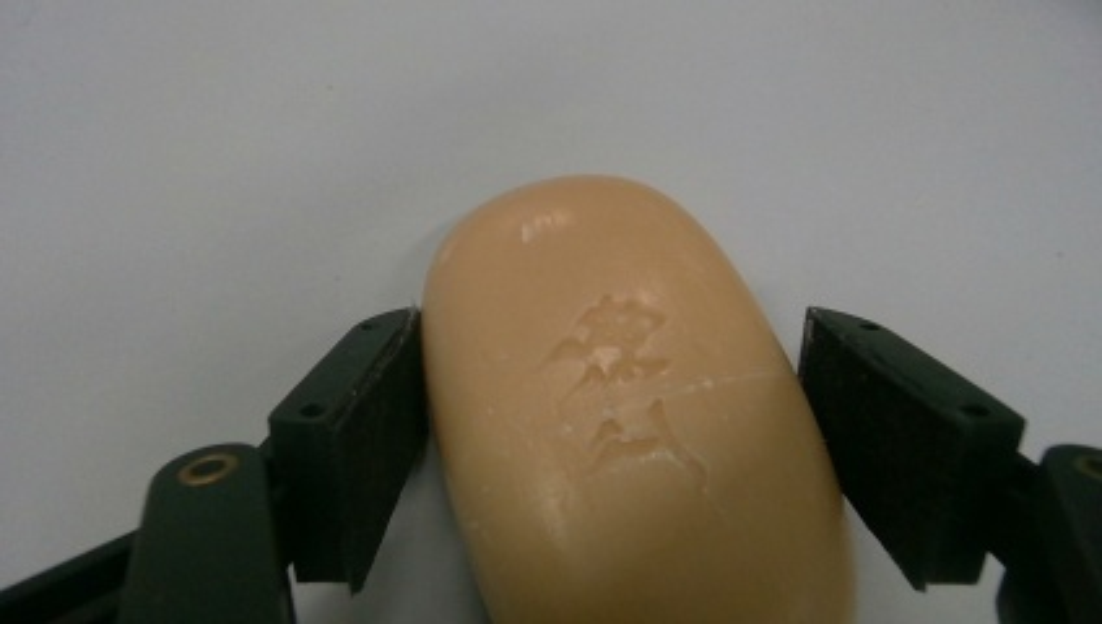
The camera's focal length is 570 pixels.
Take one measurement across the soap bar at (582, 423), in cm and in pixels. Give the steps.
True size ≈ 5.0 cm
Edge pixels: (442, 452), (796, 381)
Size in pixels = √((796 − 442)² + (452 − 381)²) = 361 px
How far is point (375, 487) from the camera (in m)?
0.071
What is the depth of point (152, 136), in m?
0.128
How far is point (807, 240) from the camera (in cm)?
12.3
